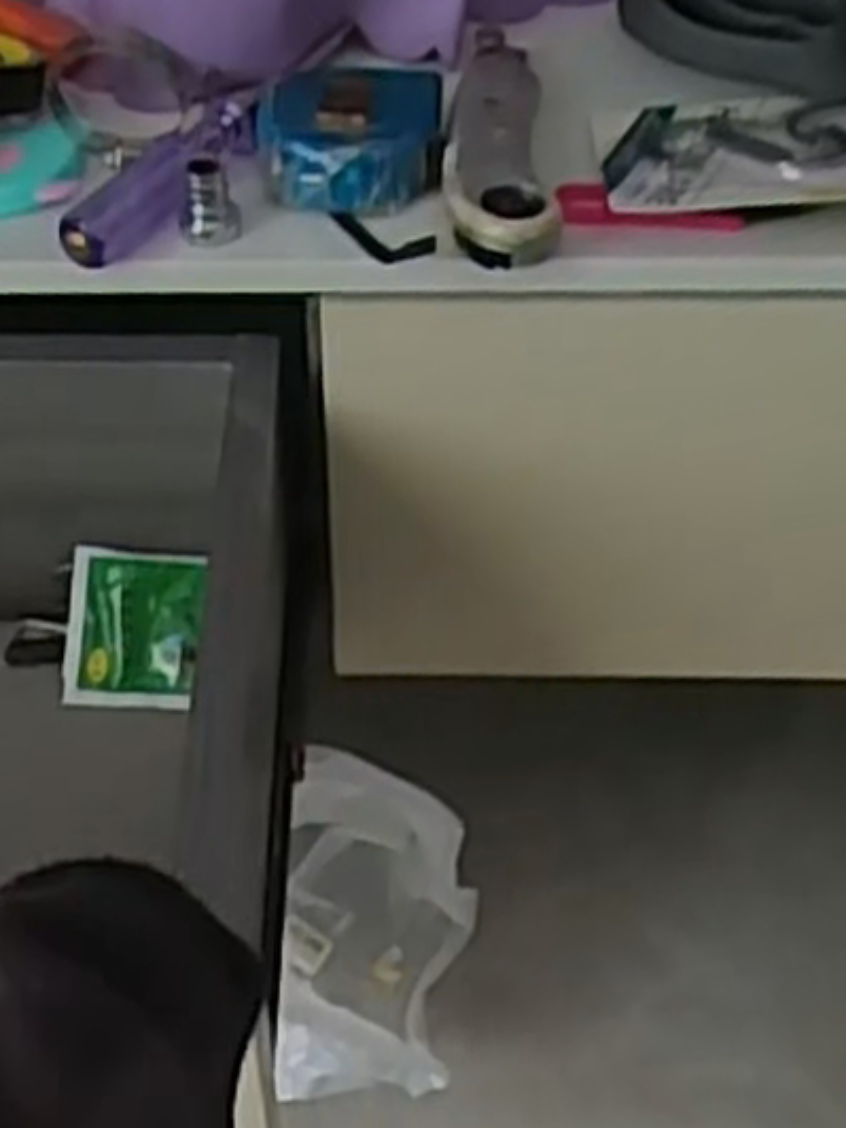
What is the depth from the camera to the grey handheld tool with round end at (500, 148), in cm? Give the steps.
Opposite edges: (477, 27), (516, 266)
Real span across the line of sight: about 9.1 cm
Span in pixels = sqrt((516 - 477)^2 + (266 - 27)^2) = 242 px
Focal length: about 1540 px
Depth = focal length * real span / span in pixels = 1540 * 9.1 / 242 = 57.9 cm
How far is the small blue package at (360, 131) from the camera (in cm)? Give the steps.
Opposite edges: (256, 136), (441, 136)
Real span across the line of sight: about 7.0 cm
Span in pixels = 441 - 256 = 185 px
Depth = focal length * real span / span in pixels = 1540 * 7.0 / 185 = 58.3 cm
